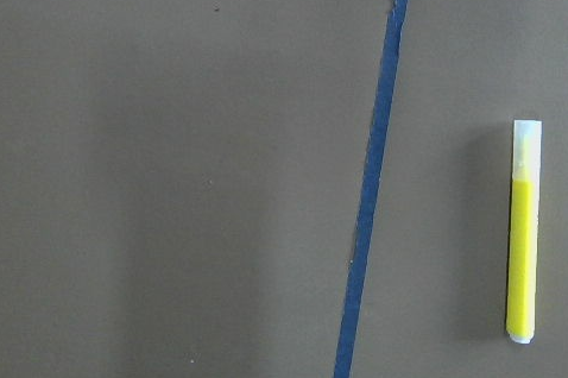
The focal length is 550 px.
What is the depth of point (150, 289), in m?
0.345
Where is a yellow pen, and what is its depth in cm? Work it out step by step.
Location: (522, 235)
Opposite edges: (519, 342), (527, 120)
Apparent span = sqrt((527 - 519)^2 + (342 - 120)^2) = 222 px
Physical span ≈ 13.5 cm
Depth = focal length * physical span / apparent span = 550 * 13.5 / 222 = 33.4 cm
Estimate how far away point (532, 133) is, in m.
0.331
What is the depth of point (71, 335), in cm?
34.7
